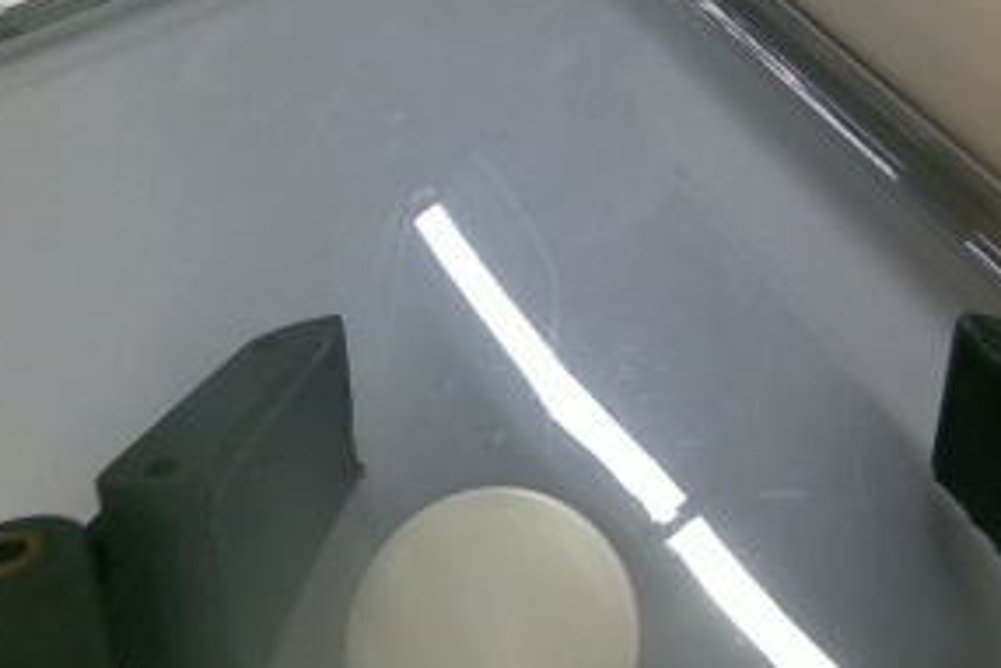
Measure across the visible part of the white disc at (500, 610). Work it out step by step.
Real size ≈ 3.6 cm
Edge pixels: (351, 610), (635, 610)
Apparent size = 635 − 351 = 284 px
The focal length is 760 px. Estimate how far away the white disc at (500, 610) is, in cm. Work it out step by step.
Depth = focal length × real size ÷ apparent size = 760 × 3.6 ÷ 284 = 9.6 cm
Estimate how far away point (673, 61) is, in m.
0.145
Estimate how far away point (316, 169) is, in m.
0.134
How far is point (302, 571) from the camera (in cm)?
7.4
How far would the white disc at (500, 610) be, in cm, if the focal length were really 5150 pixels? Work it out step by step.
Depth = focal length × real size ÷ apparent size = 5150 × 3.6 ÷ 284 = 65.3 cm
